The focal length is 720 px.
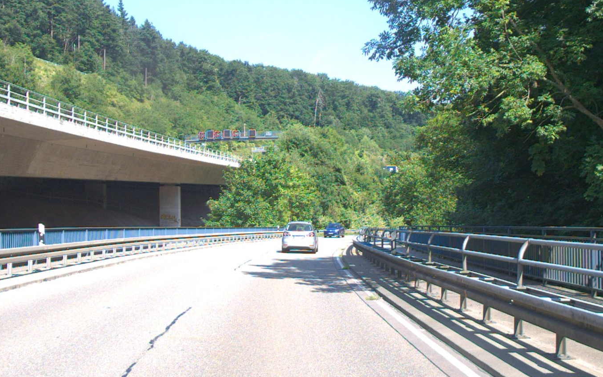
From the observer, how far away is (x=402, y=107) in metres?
12.8

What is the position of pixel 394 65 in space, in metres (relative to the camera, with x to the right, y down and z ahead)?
(1.77, -2.24, 13.86)

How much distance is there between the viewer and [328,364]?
775 centimetres

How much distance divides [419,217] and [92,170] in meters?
30.6

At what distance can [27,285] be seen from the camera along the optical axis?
49.3ft

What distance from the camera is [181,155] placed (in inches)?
2969

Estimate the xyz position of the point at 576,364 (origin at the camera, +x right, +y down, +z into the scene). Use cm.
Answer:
(287, 176, 757)

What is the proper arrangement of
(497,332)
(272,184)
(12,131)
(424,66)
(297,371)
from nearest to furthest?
(297,371) < (497,332) < (424,66) < (12,131) < (272,184)

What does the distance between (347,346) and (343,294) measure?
6543 mm

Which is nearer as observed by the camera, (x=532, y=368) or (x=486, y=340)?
(x=532, y=368)

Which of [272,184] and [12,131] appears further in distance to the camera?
[272,184]

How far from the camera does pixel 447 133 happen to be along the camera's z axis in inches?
1251

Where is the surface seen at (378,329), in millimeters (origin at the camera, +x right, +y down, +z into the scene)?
(1123, 1966, 10479)

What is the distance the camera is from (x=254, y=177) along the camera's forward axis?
69128 millimetres

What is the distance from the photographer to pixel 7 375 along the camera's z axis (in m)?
6.60

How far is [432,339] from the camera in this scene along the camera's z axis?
9.69 metres

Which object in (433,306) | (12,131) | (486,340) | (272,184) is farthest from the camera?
(272,184)

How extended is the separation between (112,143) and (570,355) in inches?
1890

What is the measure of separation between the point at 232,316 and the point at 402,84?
5677 mm

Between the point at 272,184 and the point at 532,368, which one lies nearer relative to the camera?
the point at 532,368

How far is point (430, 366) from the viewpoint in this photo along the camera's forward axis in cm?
786

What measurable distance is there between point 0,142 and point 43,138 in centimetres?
359

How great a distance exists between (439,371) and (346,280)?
12080mm
